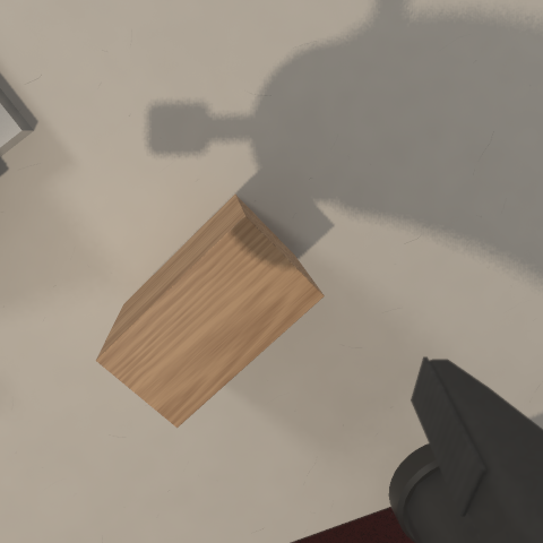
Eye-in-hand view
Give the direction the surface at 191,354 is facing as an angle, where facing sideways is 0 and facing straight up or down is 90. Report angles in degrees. roughly 90 deg
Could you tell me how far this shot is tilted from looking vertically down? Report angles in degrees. roughly 18 deg
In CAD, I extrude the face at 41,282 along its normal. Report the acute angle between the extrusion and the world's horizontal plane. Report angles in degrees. roughly 90 deg
